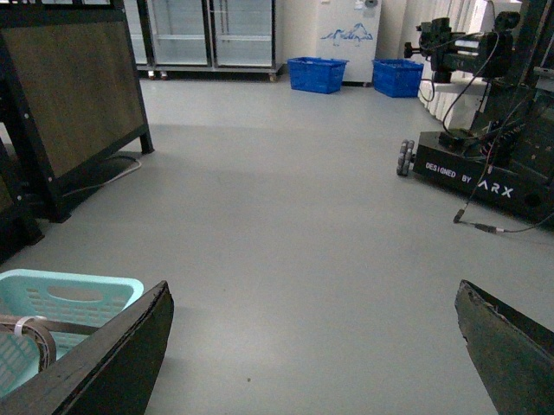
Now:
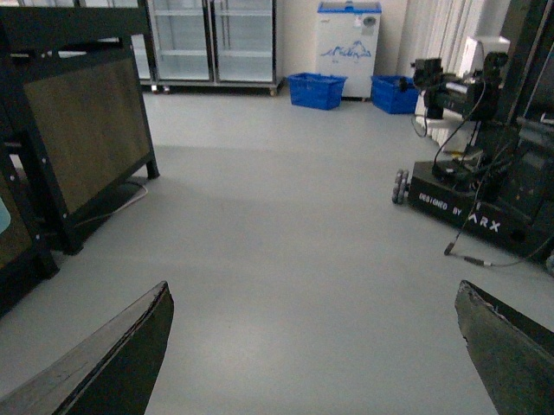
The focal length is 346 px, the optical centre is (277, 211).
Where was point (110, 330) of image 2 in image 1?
on the gripper
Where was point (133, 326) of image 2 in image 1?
on the gripper
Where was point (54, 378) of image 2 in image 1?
on the gripper
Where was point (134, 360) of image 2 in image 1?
on the gripper
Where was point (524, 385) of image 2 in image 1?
on the gripper
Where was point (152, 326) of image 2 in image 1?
on the gripper
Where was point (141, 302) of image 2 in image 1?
on the gripper
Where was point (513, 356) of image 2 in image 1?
on the gripper
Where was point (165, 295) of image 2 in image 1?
on the gripper
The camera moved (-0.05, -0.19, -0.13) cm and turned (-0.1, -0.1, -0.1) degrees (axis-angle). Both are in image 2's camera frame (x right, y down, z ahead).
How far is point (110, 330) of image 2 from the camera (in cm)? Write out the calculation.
In image 1: it moves with the camera, so can't triangulate
Depth ~ 7.6 cm
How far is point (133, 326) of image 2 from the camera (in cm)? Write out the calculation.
In image 1: it moves with the camera, so can't triangulate
Depth ~ 7.8 cm
